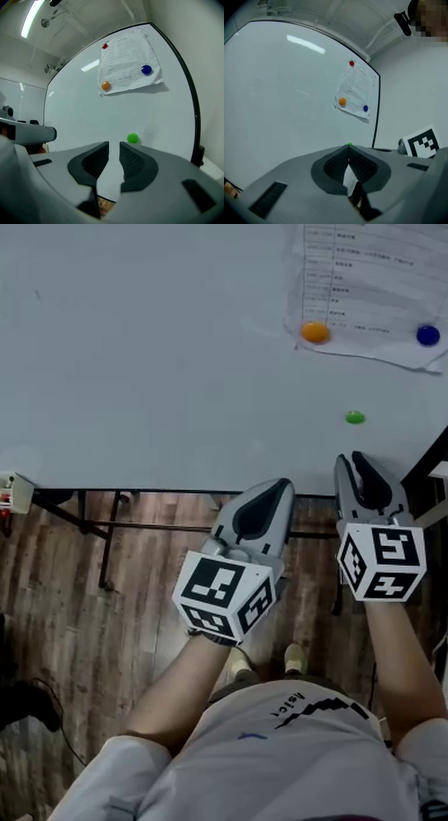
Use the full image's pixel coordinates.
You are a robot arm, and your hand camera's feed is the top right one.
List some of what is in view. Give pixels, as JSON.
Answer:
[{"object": "green magnet", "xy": [349, 143]}]

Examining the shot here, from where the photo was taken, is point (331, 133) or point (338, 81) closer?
point (331, 133)

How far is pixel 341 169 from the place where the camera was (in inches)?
3.15

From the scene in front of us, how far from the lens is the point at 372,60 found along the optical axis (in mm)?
1496

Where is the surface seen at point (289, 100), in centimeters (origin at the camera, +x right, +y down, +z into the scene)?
(-14.0, -3.3, 18.2)

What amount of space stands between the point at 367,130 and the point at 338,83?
26.2cm

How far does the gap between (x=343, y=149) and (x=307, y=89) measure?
19.9 cm

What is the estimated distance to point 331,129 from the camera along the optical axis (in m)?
0.229

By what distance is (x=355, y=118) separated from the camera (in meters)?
0.277

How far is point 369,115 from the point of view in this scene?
12.49 inches

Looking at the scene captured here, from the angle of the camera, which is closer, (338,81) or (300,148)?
(300,148)

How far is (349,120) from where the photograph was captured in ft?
0.865

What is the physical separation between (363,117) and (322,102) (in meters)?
0.196

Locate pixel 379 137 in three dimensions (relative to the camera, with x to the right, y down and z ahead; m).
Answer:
(0.682, 0.420, 0.858)

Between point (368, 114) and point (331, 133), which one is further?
point (368, 114)

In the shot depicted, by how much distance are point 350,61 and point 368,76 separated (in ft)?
0.481

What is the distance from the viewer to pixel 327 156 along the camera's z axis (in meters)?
0.073

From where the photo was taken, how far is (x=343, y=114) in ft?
0.838
